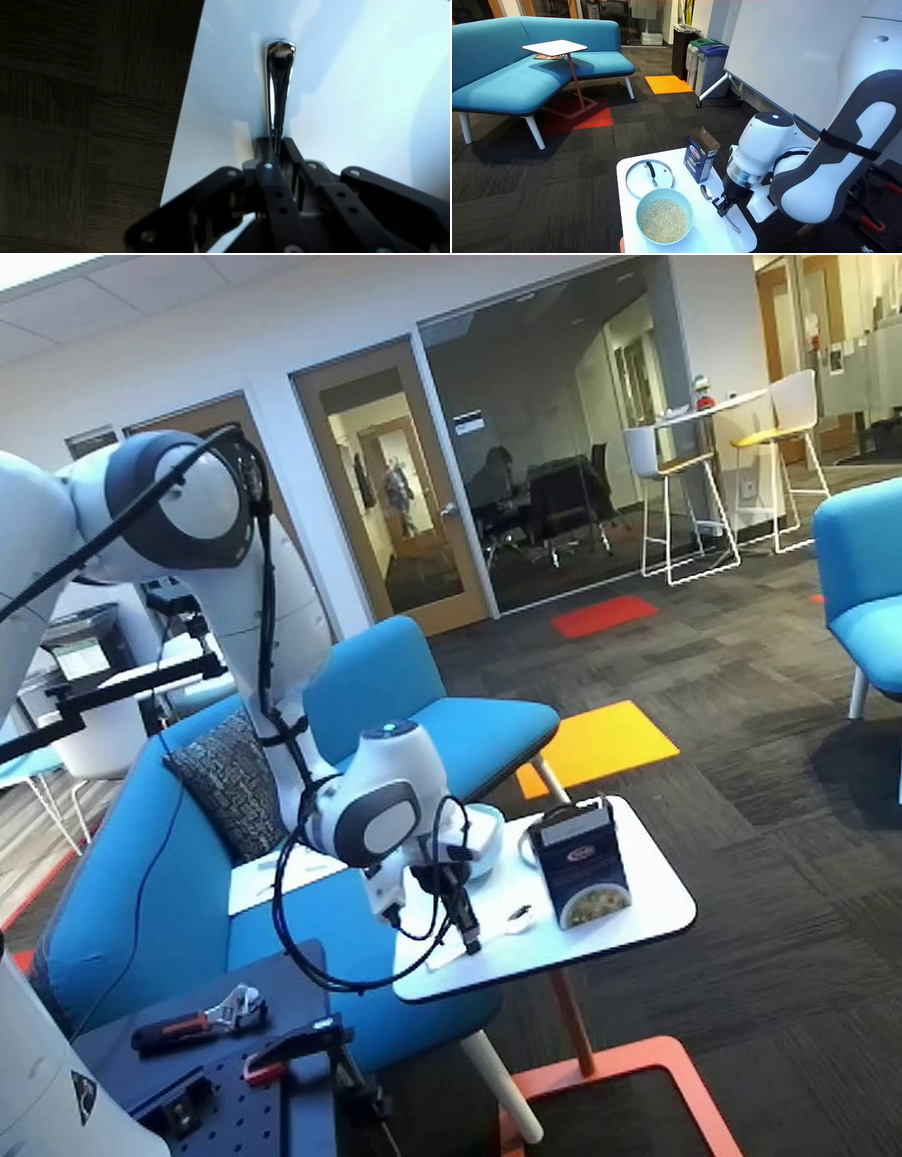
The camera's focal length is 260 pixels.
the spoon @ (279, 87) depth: 15 centimetres
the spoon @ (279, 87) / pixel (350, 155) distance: 7 centimetres
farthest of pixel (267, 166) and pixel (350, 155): Pixel (350, 155)
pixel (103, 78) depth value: 74 centimetres
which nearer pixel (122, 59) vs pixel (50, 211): Pixel (122, 59)
